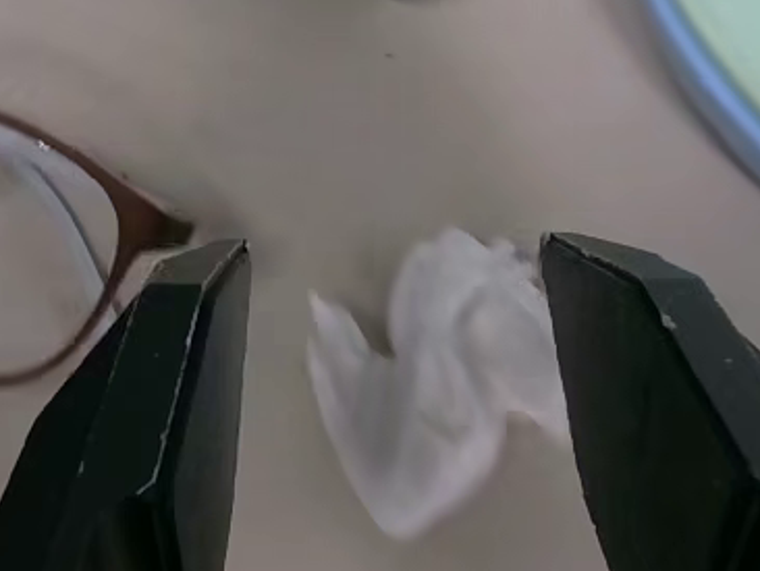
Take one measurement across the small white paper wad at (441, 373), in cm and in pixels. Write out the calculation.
Physical size ≈ 3.8 cm
Endpoints: (396, 278), (489, 475)
Size in pixels = √((489 - 396)² + (475 - 278)²) = 218 px
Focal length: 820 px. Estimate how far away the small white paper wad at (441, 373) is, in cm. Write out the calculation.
Depth = focal length · physical size / size in pixels = 820 · 3.8 / 218 = 14.3 cm
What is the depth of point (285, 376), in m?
0.146
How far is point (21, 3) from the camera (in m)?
0.173
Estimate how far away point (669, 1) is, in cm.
16.6
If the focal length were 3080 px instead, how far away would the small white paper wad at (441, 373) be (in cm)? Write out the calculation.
Depth = focal length · physical size / size in pixels = 3080 · 3.8 / 218 = 53.7 cm
